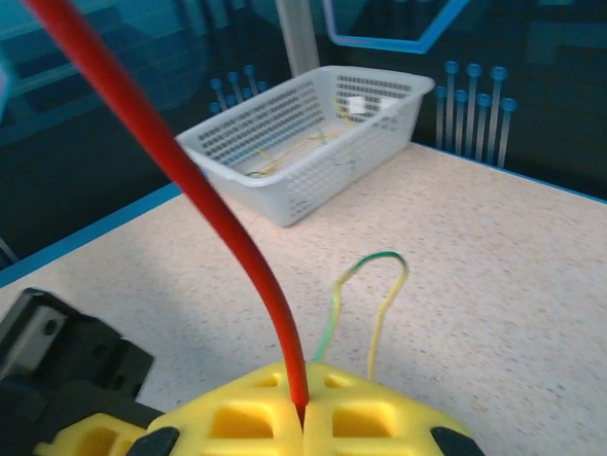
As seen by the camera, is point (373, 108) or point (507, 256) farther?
point (373, 108)

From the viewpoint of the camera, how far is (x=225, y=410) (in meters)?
0.070

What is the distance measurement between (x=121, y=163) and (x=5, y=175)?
172 millimetres

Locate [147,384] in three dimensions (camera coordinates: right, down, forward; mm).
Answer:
(-159, 160, 404)

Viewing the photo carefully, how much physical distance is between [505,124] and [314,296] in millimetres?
362

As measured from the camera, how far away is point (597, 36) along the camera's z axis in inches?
16.82

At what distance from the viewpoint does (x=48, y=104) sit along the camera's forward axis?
61.0 centimetres

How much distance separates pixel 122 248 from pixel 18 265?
0.207m

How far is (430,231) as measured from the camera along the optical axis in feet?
1.646

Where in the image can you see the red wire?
[199, 194]

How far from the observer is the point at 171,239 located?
0.604 metres

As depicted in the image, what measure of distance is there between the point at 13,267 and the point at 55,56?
0.346m

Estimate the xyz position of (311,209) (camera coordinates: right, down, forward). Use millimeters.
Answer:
(11, -26, 572)

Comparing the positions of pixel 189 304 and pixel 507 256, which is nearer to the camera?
pixel 507 256

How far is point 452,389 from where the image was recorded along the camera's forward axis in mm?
339

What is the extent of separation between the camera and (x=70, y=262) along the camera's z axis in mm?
609

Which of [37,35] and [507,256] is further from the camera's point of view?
[37,35]

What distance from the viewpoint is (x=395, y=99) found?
26.33 inches
